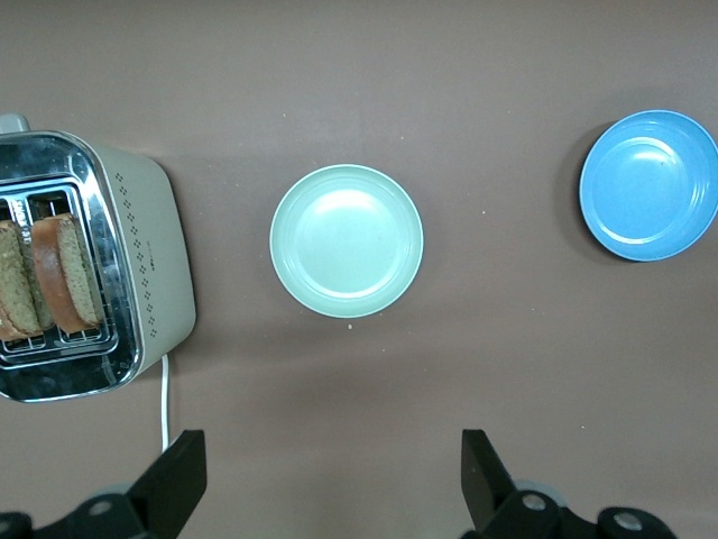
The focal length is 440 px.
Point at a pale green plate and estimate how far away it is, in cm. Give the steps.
Pixel: (346, 240)
Edge pixels: (269, 241), (423, 241)
Span in the image = 423 − 269 = 154 px
Actual span ≈ 20.0 cm
Depth = focal length × actual span / span in the image = 440 × 20.0 / 154 = 57.1 cm
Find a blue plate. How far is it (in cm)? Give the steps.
Pixel: (651, 185)
Edge pixels: (647, 110), (647, 261)
Span in the image = 261 − 110 = 151 px
Actual span ≈ 19.8 cm
Depth = focal length × actual span / span in the image = 440 × 19.8 / 151 = 57.7 cm
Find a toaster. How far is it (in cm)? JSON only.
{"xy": [150, 258], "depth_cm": 45.6}
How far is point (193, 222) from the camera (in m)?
0.575
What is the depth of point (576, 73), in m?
0.573
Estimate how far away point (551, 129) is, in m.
0.581
